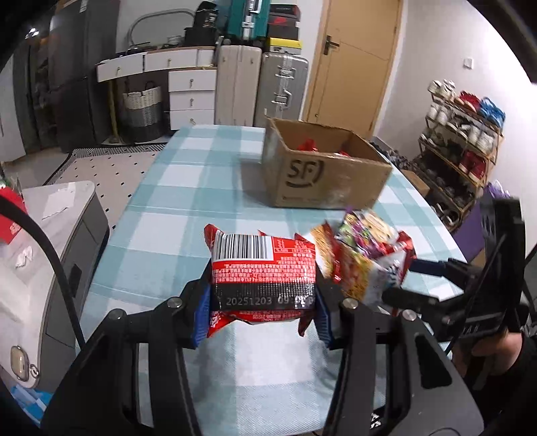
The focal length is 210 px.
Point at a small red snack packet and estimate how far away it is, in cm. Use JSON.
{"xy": [263, 277], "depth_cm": 9.7}
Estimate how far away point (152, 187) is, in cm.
36.3
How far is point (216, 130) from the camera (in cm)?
62.0
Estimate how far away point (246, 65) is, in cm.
129.6
